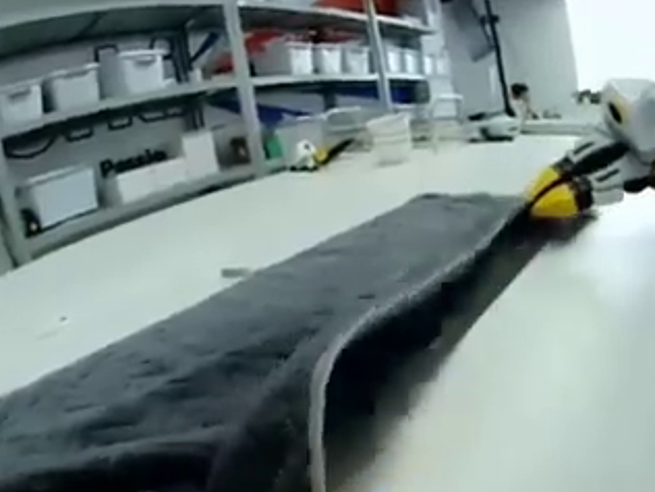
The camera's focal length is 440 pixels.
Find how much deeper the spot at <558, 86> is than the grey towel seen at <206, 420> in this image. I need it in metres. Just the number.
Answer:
4.80
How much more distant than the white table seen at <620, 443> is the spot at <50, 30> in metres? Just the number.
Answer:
1.74
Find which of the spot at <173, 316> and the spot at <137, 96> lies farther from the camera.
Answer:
spot at <137, 96>
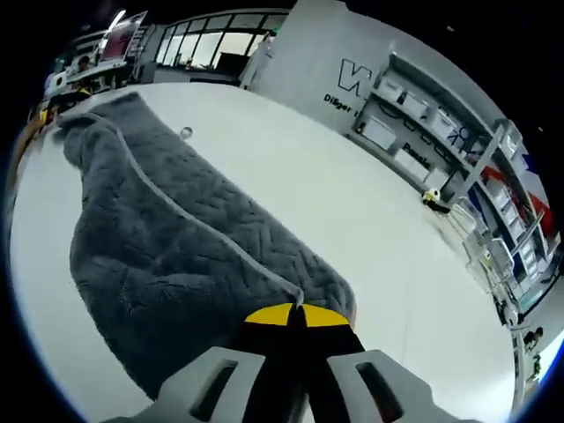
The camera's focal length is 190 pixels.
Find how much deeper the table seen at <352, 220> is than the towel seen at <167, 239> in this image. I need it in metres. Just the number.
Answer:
0.16
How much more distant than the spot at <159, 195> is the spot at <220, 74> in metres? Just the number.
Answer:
1.77
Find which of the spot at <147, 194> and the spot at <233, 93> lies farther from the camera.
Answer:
spot at <233, 93>
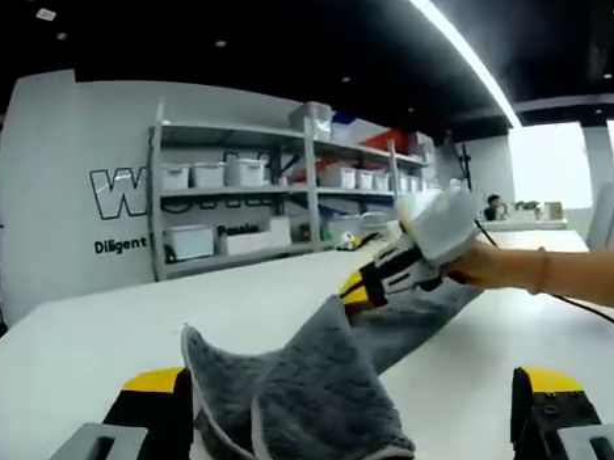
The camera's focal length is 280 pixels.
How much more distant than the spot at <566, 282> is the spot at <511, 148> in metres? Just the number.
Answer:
4.29
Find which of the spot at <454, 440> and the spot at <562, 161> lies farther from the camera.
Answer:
spot at <562, 161>
